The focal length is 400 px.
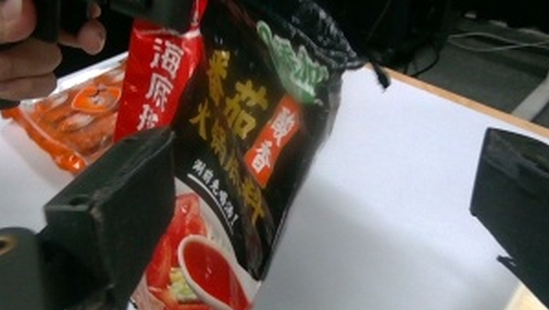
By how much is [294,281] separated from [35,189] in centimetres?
27.5

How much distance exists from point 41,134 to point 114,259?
43.8 cm

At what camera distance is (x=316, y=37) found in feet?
0.388

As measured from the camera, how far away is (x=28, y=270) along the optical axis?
5.5 cm

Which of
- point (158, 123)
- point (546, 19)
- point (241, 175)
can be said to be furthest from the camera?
point (546, 19)

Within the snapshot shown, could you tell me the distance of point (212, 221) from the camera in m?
0.176

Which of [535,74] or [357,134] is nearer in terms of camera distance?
[357,134]

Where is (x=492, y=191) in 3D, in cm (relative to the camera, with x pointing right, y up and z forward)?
(4.8, -0.8, 8.7)

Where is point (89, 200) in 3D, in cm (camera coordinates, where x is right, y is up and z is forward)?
(-2.9, -0.7, 6.4)

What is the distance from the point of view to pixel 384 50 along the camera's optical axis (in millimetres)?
1762

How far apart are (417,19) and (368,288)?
168.1 centimetres

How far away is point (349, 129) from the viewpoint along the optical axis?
0.450m

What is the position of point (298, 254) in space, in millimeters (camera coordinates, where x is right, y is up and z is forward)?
(20, -81, 332)

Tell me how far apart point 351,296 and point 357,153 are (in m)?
0.162

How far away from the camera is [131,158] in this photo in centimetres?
7.8

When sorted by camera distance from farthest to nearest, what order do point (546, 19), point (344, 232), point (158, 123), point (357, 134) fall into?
point (546, 19), point (357, 134), point (344, 232), point (158, 123)

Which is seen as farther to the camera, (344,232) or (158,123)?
(344,232)

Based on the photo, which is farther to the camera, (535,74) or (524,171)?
(535,74)

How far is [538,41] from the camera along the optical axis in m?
1.860

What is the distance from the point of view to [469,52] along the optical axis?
182.9 cm

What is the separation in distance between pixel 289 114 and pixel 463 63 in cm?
188.8

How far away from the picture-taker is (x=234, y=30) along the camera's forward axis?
0.159 metres
